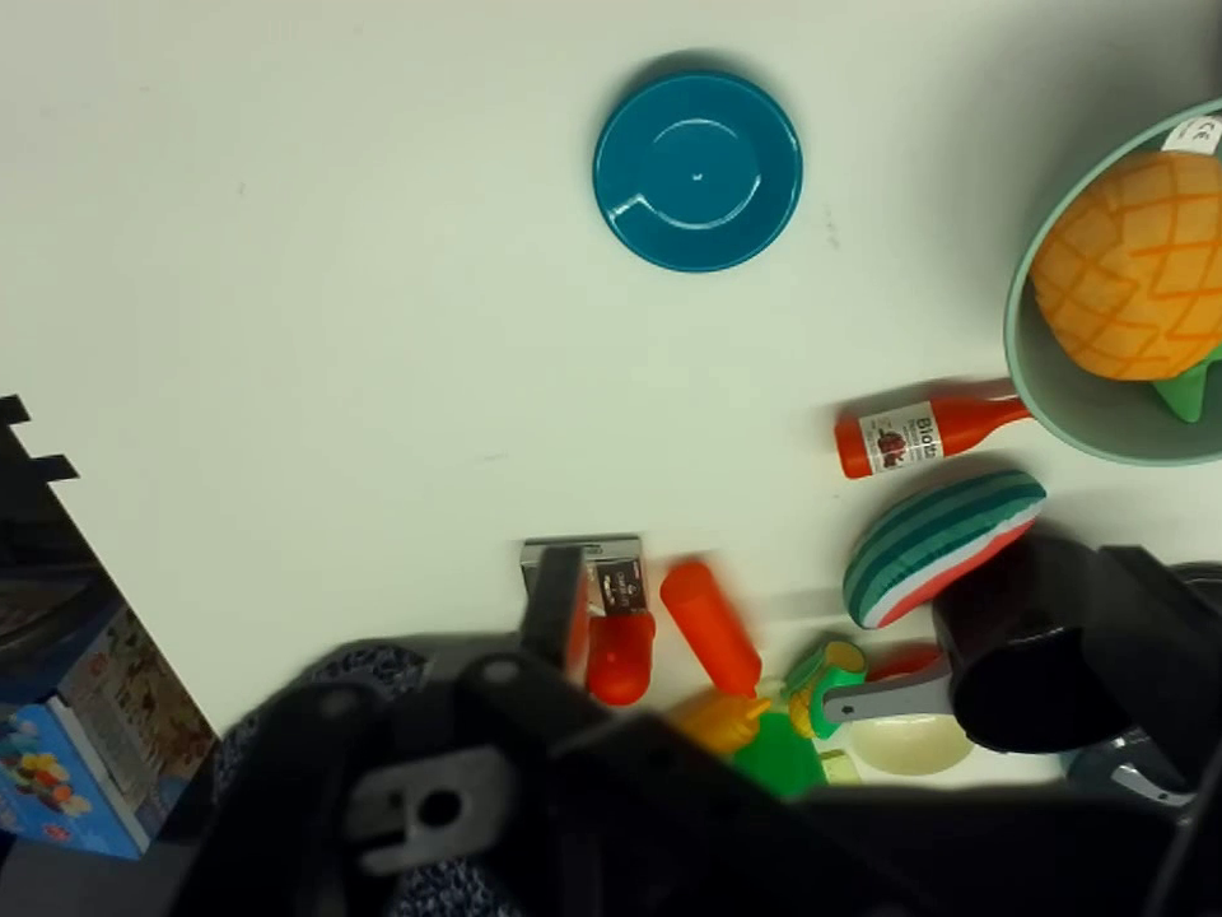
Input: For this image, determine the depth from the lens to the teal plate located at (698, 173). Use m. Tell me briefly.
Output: Roughly 0.448 metres.
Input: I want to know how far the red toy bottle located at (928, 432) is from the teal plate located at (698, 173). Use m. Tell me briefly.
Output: roughly 0.180 metres
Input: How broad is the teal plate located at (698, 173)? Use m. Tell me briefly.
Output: It measures about 0.100 metres.
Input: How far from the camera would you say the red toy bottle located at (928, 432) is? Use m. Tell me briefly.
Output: Close to 0.493 metres.
